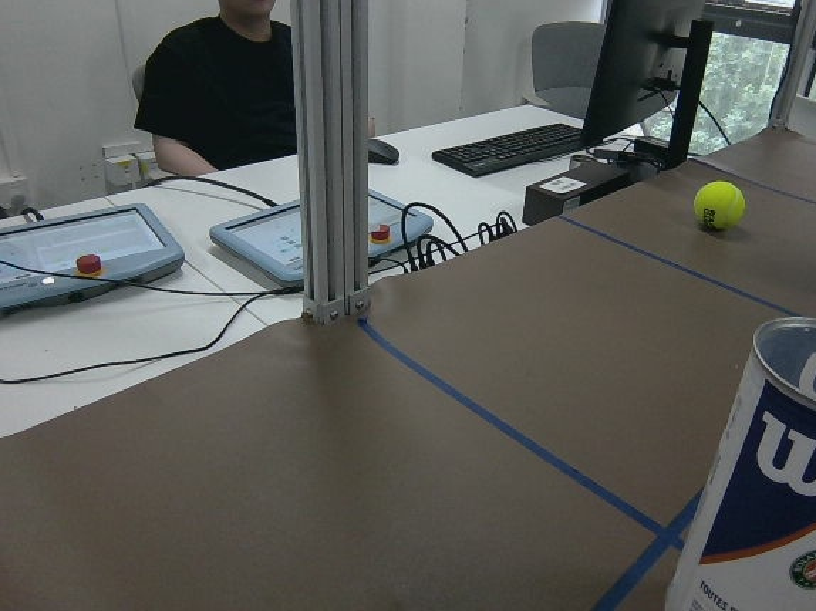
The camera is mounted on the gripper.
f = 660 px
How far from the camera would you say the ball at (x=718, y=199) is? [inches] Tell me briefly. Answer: The camera sees the ball at (x=718, y=199) at a depth of 36.6 inches.
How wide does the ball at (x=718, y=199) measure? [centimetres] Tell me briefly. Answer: A grasp on the ball at (x=718, y=199) requires a jaw opening of about 6.9 centimetres.
